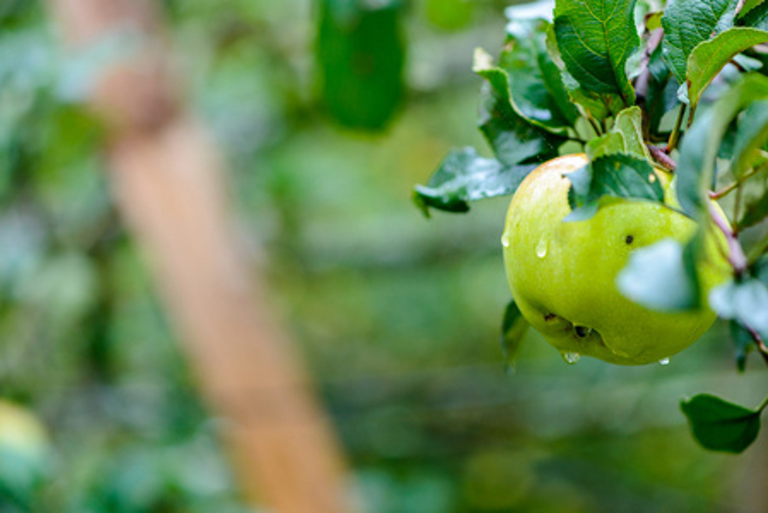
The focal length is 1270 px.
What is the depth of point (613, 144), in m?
0.39
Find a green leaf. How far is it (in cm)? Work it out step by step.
Pixel: (467, 182)
Opposite edges: (414, 195), (534, 165)
Apparent size = √((534 - 414)² + (195 - 165)²) = 124 px
Physical size ≈ 4.5 cm
Depth = focal length × physical size / apparent size = 1270 × 4.5 / 124 = 46.1 cm
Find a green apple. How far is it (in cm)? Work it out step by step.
Pixel: (592, 267)
Opposite edges: (512, 202), (690, 344)
Apparent size = √((690 - 512)² + (344 - 202)²) = 228 px
Physical size ≈ 7.4 cm
Depth = focal length × physical size / apparent size = 1270 × 7.4 / 228 = 41.2 cm
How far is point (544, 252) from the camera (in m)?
0.41
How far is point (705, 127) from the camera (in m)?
0.34
